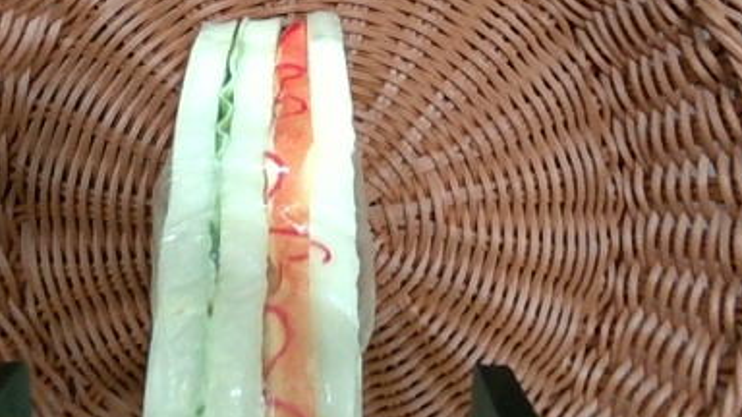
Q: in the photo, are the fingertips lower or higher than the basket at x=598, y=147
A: In the photo, the fingertips appear lower than the basket at x=598, y=147.
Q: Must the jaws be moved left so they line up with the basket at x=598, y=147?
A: no
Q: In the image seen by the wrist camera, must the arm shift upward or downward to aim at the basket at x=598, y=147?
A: Go up.
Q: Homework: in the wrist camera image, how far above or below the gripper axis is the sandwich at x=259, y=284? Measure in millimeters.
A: Approximately 15 millimetres up.
